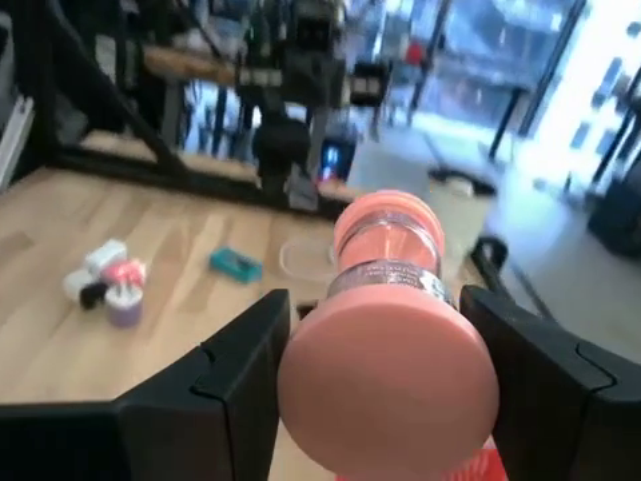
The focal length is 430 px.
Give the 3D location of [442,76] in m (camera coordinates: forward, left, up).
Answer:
(4.246, -1.221, 1.630)

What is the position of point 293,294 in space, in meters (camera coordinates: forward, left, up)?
(0.559, 0.034, -0.069)

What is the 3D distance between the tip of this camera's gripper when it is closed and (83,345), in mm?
410

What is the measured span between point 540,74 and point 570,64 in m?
0.304

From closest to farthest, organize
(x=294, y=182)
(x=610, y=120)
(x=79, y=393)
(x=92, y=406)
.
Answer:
(x=92, y=406), (x=79, y=393), (x=294, y=182), (x=610, y=120)

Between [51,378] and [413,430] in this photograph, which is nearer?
[413,430]

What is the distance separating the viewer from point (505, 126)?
14.593ft

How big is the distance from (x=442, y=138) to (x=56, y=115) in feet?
13.699

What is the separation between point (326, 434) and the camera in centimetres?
8.1

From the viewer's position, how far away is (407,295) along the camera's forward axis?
7.6 cm

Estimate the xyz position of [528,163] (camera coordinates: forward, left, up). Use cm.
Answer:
(437.7, -215.5, 79.7)

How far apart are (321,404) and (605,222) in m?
3.676

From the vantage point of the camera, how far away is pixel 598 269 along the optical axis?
8.972 feet

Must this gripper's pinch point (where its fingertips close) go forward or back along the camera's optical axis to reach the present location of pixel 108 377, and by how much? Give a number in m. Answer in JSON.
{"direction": "forward", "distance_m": 0.295}

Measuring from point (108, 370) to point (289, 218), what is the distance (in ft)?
1.248

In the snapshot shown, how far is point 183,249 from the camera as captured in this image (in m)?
0.594

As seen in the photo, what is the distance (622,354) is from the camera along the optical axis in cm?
200.1

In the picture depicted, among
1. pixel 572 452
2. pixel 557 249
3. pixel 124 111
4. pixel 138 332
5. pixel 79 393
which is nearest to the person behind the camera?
pixel 572 452

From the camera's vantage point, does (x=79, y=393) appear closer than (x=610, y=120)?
Yes

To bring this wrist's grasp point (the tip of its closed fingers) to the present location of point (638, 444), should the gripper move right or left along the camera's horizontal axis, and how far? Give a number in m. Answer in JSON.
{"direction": "right", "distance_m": 0.021}

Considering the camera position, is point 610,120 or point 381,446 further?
point 610,120

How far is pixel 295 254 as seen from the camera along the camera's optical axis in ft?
2.092

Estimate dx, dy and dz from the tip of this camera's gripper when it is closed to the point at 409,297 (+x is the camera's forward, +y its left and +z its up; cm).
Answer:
(-3.3, 0.0, 0.8)

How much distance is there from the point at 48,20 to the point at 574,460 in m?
0.749

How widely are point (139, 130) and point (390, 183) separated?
254.1 cm

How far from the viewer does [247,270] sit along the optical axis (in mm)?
568

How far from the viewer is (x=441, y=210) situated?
0.606 meters
